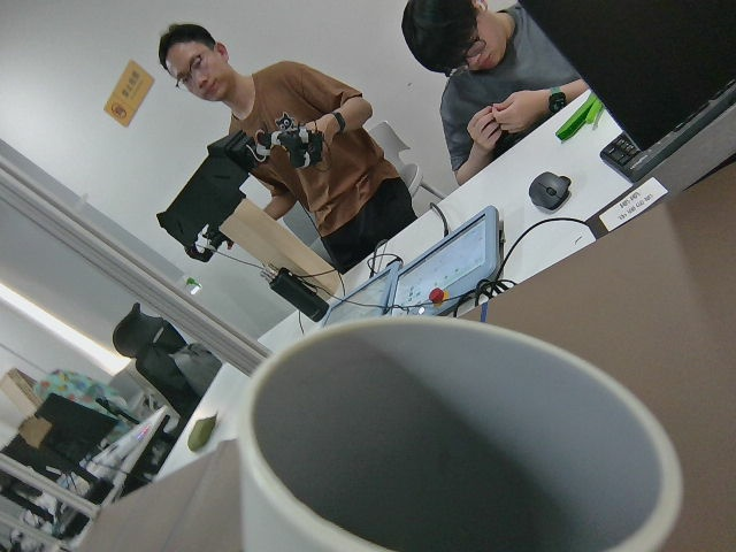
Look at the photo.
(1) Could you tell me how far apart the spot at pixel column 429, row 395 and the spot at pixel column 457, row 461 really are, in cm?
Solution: approx. 2.2 cm
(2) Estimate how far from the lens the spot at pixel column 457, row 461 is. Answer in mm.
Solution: approx. 153 mm
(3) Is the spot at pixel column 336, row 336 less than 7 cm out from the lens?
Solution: no
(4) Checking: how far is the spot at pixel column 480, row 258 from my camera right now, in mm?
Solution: approx. 992 mm
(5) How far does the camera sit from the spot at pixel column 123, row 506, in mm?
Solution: approx. 1545 mm
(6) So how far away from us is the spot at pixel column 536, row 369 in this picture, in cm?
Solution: approx. 13.3 cm
